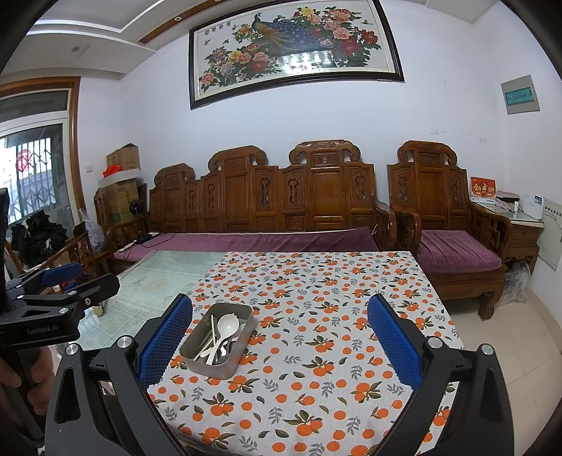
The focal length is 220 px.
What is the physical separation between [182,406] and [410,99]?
6.573ft

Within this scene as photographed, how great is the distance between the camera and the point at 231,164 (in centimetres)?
167.3

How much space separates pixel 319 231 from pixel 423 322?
1121 millimetres

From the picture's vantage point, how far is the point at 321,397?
31.9cm

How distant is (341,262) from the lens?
0.83 metres

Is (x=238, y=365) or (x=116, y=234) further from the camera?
(x=116, y=234)

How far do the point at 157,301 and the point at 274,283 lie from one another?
0.44 meters

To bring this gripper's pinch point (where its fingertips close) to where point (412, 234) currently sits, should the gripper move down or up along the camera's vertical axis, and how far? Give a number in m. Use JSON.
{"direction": "up", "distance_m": 0.048}

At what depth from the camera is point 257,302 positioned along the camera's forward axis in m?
0.64

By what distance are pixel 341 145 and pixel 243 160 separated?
770 mm

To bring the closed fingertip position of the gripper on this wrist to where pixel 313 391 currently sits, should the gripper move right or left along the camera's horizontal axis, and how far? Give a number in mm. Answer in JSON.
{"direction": "right", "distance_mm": 63}

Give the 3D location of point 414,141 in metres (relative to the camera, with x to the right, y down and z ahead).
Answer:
(0.986, -0.695, 1.244)

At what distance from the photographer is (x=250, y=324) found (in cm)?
49.8

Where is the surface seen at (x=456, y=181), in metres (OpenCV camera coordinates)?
(1.337, -0.420, 1.190)

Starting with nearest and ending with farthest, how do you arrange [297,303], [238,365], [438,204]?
[238,365], [297,303], [438,204]

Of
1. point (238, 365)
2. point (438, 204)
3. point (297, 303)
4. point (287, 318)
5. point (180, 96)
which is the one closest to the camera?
point (238, 365)

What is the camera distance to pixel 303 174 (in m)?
1.54

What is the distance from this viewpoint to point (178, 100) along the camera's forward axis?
5.329 ft

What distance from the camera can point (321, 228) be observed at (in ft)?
5.03

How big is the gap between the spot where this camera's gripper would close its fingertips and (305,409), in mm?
328

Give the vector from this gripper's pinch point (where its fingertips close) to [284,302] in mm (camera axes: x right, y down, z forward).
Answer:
(13, 161, 501)

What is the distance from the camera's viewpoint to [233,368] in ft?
1.27

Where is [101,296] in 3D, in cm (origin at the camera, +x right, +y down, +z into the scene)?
(-13.9, 4.7, 12.1)

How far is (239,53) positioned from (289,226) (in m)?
1.58

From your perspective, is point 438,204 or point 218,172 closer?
point 438,204

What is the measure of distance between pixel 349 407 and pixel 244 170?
5.416ft

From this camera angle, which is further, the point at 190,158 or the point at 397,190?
the point at 190,158
